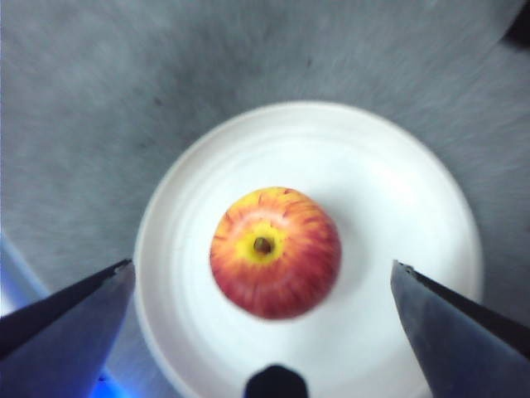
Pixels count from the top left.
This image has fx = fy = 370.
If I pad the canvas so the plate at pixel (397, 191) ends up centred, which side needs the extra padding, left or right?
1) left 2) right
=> 2
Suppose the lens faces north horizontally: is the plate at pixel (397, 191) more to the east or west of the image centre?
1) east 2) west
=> 1
